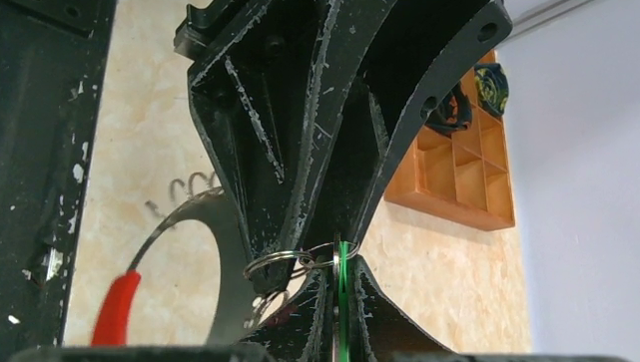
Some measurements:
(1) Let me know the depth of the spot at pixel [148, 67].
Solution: 13.8 inches.
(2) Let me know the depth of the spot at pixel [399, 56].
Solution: 6.2 inches.
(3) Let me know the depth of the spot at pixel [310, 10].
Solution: 5.7 inches.
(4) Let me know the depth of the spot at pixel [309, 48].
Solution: 5.8 inches.
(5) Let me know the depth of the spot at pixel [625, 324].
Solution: 24.6 inches.
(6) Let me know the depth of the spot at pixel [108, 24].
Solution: 13.3 inches.
